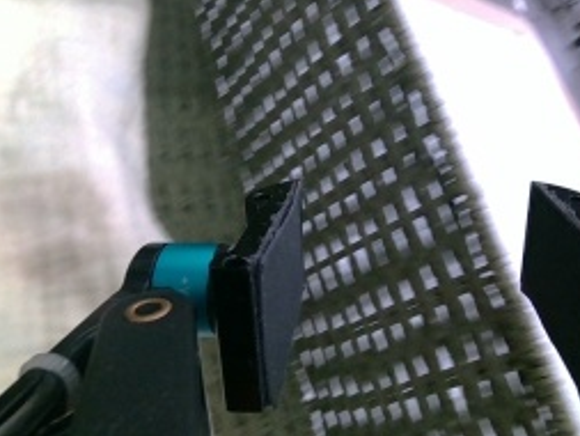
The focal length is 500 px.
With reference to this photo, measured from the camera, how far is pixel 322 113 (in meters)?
0.199

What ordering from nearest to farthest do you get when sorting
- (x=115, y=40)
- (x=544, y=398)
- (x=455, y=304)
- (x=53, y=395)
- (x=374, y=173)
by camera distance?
1. (x=53, y=395)
2. (x=544, y=398)
3. (x=455, y=304)
4. (x=374, y=173)
5. (x=115, y=40)

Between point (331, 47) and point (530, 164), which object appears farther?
point (530, 164)

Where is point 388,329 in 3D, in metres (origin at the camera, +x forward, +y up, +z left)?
(0.176, -0.040, -0.036)

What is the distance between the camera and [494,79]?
0.494 metres

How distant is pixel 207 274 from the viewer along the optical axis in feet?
0.262

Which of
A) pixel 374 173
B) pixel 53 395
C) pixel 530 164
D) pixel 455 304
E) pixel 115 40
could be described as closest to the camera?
pixel 53 395

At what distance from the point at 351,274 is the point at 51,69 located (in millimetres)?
130

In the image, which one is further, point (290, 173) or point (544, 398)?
point (290, 173)

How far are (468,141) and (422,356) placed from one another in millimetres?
291

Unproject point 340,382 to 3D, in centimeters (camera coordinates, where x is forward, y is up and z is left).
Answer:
(20.0, -6.5, -2.1)

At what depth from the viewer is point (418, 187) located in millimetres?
162

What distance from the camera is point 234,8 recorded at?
0.249 meters

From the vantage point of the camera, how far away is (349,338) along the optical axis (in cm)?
19.3

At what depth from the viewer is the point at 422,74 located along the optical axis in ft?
0.529

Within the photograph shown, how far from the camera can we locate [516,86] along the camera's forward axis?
1.737 ft

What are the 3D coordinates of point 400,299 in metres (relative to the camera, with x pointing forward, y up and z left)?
(0.171, -0.028, -0.039)

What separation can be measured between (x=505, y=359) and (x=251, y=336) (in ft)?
0.321

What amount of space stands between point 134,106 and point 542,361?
0.171 metres

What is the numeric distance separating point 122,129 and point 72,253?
53mm

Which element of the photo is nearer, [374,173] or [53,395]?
[53,395]

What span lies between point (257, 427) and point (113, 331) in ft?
0.496

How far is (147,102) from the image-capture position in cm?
23.7
